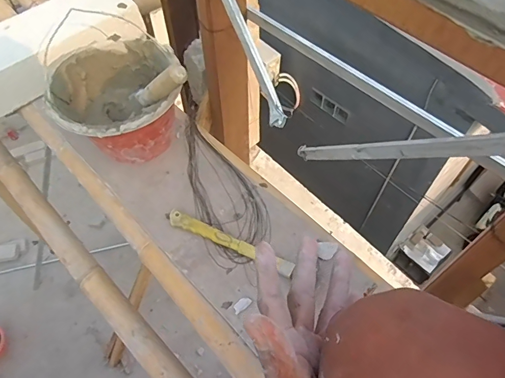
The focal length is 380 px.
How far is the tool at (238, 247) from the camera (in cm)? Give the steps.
Edge pixels: (166, 214), (293, 271)
Real size parallel to the image plane ≈ 24.8 cm
Size in pixels = √((293 − 166)² + (271 − 214)²) = 139 px
Depth = focal length × real size / size in pixels = 380 × 24.8 / 139 = 67.8 cm
